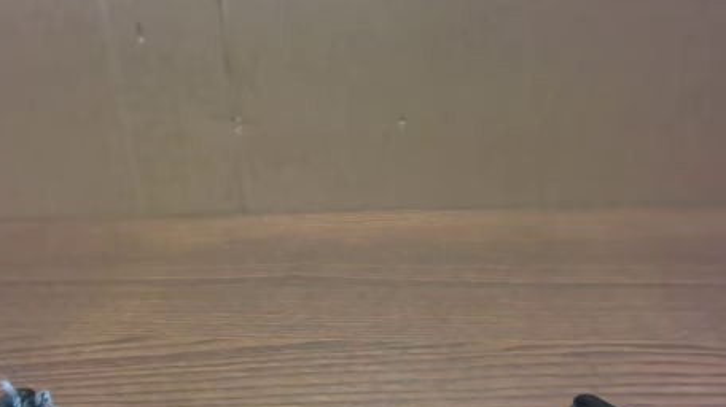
Prompt: Guess how far pixel x=230, y=97 is from the lens.
Response: 60.0cm.

Prompt: How far is pixel x=23, y=75 from where the picture was taken?
Response: Depth: 59.5cm.

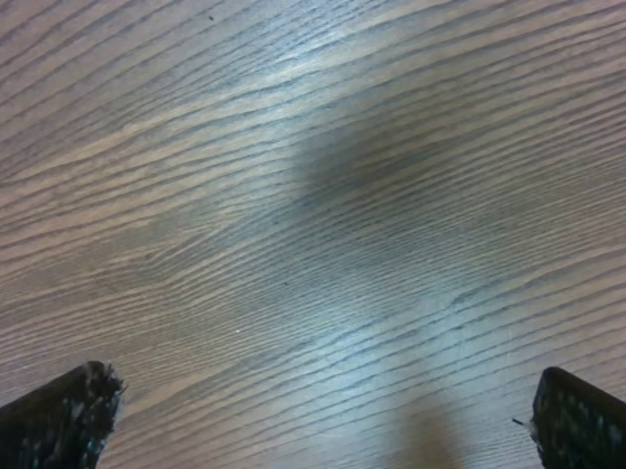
Prompt: Guess how far pixel x=348, y=387 is from the lens.
Response: 29.0cm.

Prompt: How far is pixel x=277, y=365 from where the picture was taken?
Response: Depth: 28.9cm.

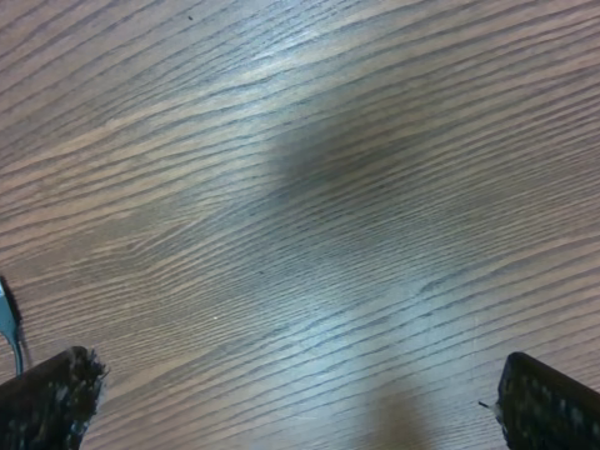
Prompt: Guess how far pixel x=120, y=166 is from the lens.
Response: 24.9cm.

Prompt: How far is pixel x=324, y=75 from where the picture was taken?
Response: Depth: 22.5cm.

